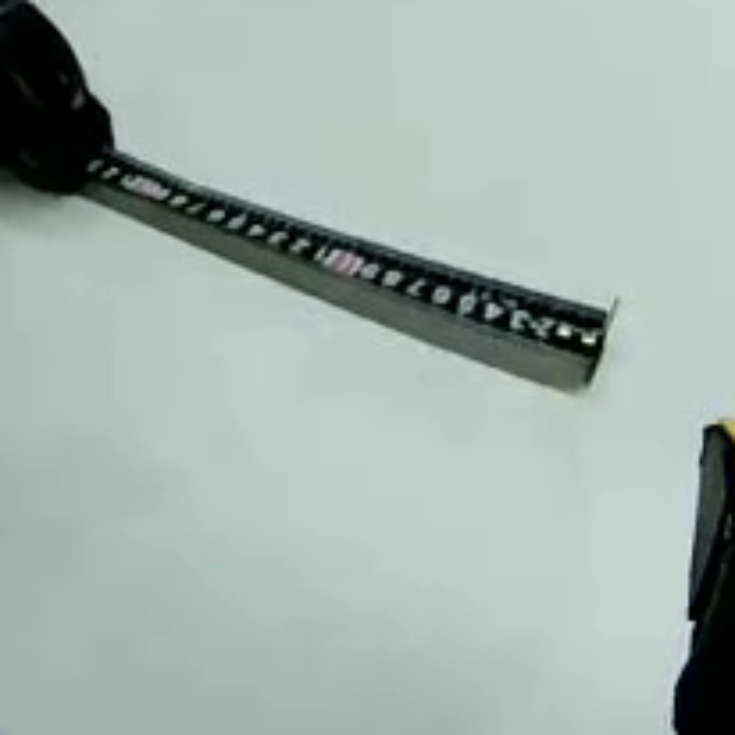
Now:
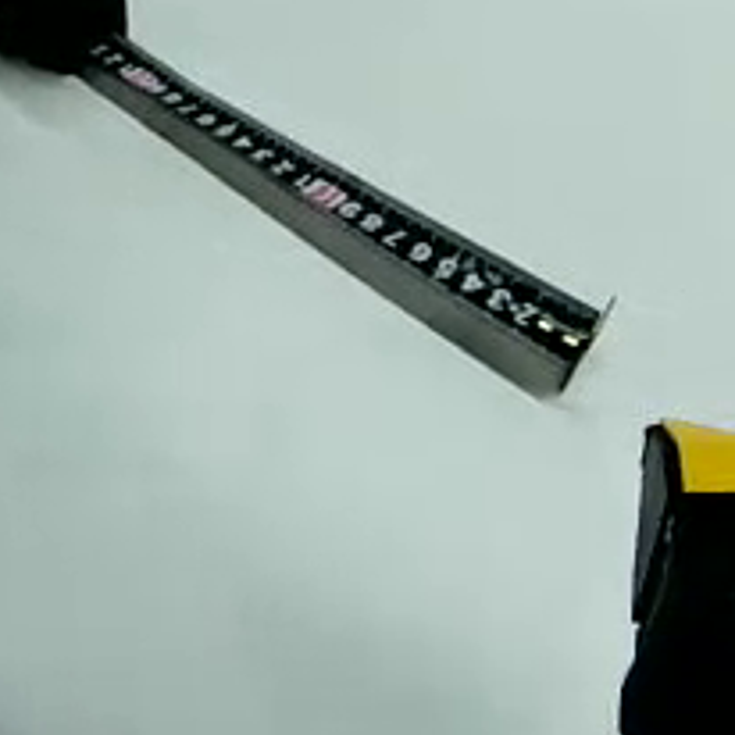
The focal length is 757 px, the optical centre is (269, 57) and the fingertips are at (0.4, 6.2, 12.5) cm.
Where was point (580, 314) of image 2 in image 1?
[591, 316]
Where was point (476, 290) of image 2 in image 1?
[497, 317]
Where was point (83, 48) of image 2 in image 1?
[80, 166]
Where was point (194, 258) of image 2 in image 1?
[215, 336]
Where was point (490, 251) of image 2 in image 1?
[500, 280]
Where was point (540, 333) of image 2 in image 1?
[561, 340]
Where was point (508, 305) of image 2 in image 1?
[528, 323]
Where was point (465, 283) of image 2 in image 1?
[486, 313]
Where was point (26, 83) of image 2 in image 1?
[26, 207]
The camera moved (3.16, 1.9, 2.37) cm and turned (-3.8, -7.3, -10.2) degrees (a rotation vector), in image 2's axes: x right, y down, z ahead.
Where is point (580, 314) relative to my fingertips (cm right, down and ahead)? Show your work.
Same point in image 1: (591, 316)
Lens distortion: large, but it mostly cancels out here
With the camera's turn undone = (591, 316) rotated by (3.8, 7.3, 10.2) degrees = (652, 338)
Shift in x = 652 - 580 = 72 px
Pixels from centre = 652 - 269 = 383 px
Depth = (focal length * move right - pixels from centre * move ahead) / shift = (757 * 3.16 - 383 * 2.37) / 72 = (2392.12 - 907.71) / 72 = 1484.41 / 72 = 20.6 cm
Right of the camera ≈ 9.4 cm
Down from the camera ≈ 7.8 cm
Offset = (right, down, depth) - fingertips = (9.4, 7.8, 20.6) - (0.4, 6.2, 12.5) = (9.0, 1.6, 8.1) cm
Between the fingers? no
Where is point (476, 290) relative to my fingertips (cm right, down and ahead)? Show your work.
Same point in image 1: (497, 317)
Lens distortion: large, but it mostly cancels out here
With the camera's turn undone = (497, 317) rotated by (3.8, 7.3, 10.2) degrees = (553, 318)
Shift in x = 553 - 476 = 77 px
Pixels from centre = 553 - 269 = 284 px
Depth = (focal length * move right - pixels from centre * move ahead) / shift = (757 * 3.16 - 284 * 2.37) / 77 = (2392.12 - 673.08) / 77 = 1719.04 / 77 = 22.3 cm
Right of the camera ≈ 6.5 cm
Down from the camera ≈ 7.3 cm
Offset = (right, down, depth) - fingertips = (6.5, 7.3, 22.3) - (0.4, 6.2, 12.5) = (6.1, 1.1, 9.8) cm
Between the fingers? no
